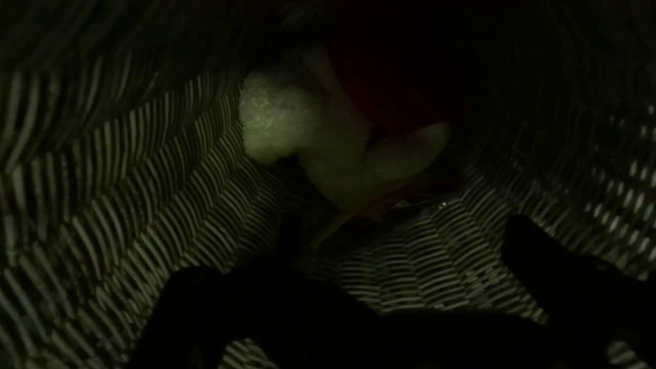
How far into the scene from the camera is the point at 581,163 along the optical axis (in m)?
0.215

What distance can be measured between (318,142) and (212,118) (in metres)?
0.084

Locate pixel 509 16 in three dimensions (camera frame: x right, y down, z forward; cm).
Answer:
(10.4, -9.9, 21.9)

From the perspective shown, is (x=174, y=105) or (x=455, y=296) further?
(x=455, y=296)

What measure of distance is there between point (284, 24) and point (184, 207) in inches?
6.15

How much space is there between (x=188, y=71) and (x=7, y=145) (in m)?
0.105

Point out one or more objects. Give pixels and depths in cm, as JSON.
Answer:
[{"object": "teddy", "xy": [335, 157], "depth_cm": 30.7}]

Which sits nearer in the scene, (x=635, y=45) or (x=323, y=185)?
(x=635, y=45)

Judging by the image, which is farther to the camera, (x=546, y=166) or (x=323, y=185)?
(x=323, y=185)

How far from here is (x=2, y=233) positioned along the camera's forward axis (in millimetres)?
121

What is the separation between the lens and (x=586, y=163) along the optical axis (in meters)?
0.212

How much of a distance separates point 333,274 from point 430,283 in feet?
0.258

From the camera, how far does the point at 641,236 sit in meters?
0.184

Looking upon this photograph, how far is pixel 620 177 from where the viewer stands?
0.192 m

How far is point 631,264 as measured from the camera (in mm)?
189

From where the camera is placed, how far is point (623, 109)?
0.180m

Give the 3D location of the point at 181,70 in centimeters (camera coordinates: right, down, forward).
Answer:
(-7.6, -5.9, 19.1)

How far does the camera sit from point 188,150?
0.750ft
